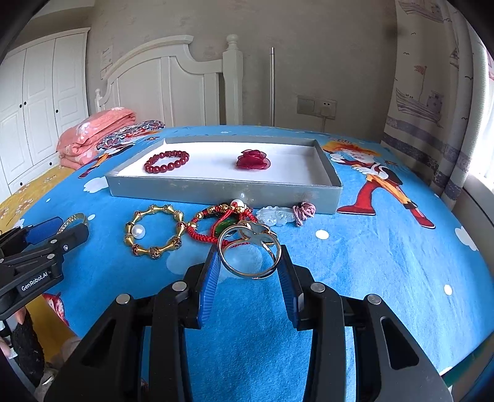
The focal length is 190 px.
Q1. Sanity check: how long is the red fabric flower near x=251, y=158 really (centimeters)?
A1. 4.5 centimeters

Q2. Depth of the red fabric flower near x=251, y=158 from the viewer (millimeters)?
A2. 254 millimeters

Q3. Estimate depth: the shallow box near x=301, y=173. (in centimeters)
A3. 25.8 centimeters

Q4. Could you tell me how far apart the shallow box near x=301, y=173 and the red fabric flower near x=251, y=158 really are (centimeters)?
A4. 7.3 centimeters

